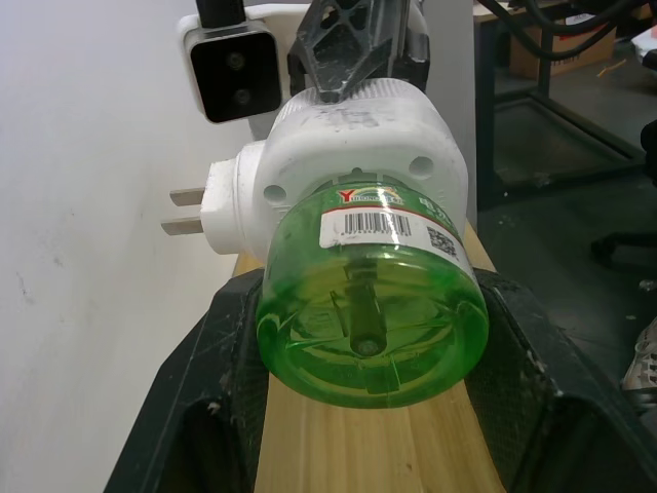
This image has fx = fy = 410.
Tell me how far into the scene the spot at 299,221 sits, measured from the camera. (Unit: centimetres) Around 7.8 centimetres.
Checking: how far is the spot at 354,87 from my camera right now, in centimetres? Around 10.6 centimetres.
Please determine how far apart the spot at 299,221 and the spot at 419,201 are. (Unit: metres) Around 0.023 metres.
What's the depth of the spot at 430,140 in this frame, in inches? Around 3.5 inches.
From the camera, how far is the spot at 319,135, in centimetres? Around 9.3 centimetres.
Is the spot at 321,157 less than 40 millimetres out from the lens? No.
